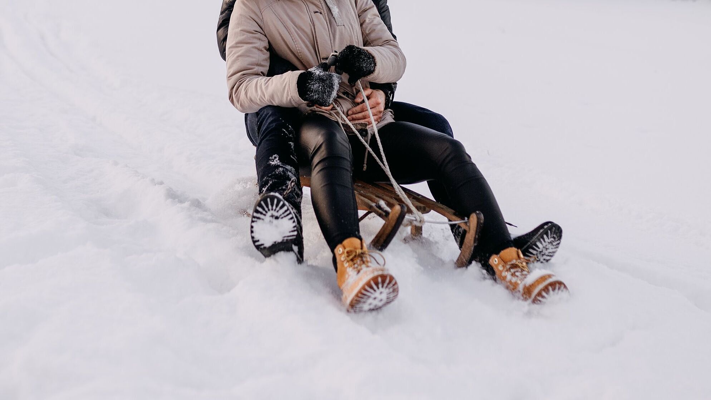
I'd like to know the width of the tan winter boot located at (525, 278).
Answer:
~0.09 m.
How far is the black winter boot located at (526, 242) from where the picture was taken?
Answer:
~1.67 m.
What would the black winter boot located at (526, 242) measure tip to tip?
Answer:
~0.30 m.
